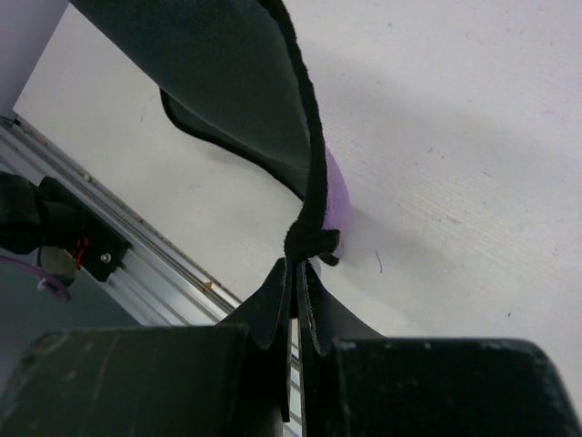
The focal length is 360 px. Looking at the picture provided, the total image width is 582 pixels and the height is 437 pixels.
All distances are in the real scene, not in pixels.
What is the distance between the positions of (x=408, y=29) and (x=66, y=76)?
1.753ft

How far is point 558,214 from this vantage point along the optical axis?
345mm

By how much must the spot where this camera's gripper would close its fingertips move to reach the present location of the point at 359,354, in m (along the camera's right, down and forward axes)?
(0.007, -0.006, -0.117)

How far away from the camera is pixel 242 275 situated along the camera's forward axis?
44.4 cm

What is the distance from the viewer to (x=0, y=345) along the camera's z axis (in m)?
0.556

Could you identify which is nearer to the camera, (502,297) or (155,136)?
(502,297)

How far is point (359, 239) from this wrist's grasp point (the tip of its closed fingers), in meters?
0.263

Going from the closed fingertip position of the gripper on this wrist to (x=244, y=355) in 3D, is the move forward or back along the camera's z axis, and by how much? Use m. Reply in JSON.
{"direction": "back", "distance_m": 0.111}

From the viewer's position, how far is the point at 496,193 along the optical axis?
1.193 ft

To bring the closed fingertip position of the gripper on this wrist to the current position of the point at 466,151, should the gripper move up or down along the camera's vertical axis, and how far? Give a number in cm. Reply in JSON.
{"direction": "up", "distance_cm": 9.5}

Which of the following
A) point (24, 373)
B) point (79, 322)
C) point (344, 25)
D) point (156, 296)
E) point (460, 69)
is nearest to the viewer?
point (24, 373)

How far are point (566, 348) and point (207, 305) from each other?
1.270 ft

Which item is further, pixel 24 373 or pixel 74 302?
pixel 74 302

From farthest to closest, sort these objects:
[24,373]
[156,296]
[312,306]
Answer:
[156,296] → [312,306] → [24,373]

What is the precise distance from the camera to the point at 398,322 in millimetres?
382

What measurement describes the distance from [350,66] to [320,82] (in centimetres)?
4.0

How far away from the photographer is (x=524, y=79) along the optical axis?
36.6 centimetres

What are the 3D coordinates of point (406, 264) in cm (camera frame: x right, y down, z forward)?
(11.6, 4.3, 38.5)

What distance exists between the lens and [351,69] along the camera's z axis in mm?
425

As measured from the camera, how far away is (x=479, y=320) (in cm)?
35.8

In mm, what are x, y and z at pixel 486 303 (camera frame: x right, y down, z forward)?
(190, 80, 357)

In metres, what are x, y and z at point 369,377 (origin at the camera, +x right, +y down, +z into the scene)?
(0.006, 0.013, 0.031)

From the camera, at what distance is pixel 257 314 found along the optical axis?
0.285ft

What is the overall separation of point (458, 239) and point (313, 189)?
11.17 inches

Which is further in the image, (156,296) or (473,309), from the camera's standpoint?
(156,296)

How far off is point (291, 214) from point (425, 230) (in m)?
0.153

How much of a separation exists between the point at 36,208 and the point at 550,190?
1.891ft
